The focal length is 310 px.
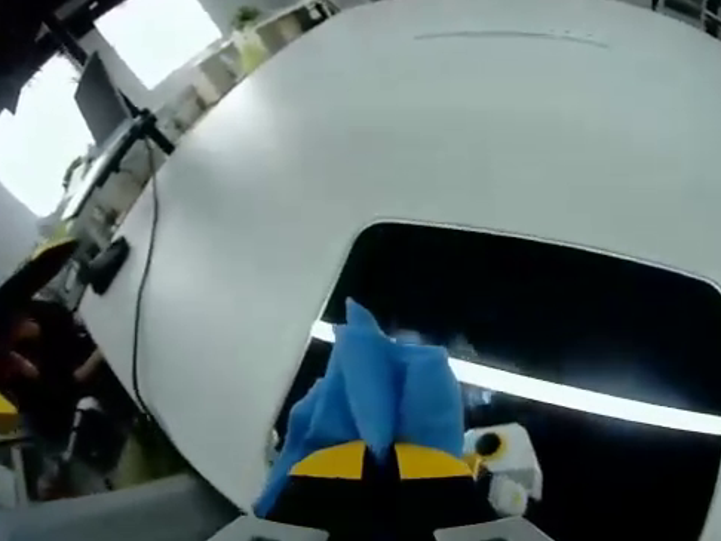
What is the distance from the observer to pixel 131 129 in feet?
1.78

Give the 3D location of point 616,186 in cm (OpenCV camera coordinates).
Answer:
(16.3, -6.0, 14.7)

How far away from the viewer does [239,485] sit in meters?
0.14

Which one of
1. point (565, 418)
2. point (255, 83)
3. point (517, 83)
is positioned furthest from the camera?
point (255, 83)

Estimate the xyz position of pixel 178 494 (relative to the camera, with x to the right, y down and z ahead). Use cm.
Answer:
(-11.3, 13.2, 13.0)

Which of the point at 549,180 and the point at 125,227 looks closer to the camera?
the point at 549,180

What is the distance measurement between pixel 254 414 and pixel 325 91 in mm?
379

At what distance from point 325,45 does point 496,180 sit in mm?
582

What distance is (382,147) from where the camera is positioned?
0.24 m

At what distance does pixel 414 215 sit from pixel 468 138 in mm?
85

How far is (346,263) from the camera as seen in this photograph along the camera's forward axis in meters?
0.19

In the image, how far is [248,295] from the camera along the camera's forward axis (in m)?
0.21

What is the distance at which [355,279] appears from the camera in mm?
177

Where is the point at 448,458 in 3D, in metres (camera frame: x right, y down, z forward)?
(0.029, 0.060, 0.084)

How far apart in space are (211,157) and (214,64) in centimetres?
383.2

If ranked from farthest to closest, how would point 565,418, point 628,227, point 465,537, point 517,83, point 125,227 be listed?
point 125,227
point 517,83
point 628,227
point 565,418
point 465,537

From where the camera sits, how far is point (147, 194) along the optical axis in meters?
0.47

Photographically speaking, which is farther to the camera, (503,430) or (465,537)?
(503,430)

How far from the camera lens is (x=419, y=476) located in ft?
0.25

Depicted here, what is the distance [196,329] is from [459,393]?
0.20 meters

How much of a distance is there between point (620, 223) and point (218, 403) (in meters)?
0.27

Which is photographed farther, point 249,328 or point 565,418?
point 249,328

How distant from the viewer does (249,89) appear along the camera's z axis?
1.778 feet
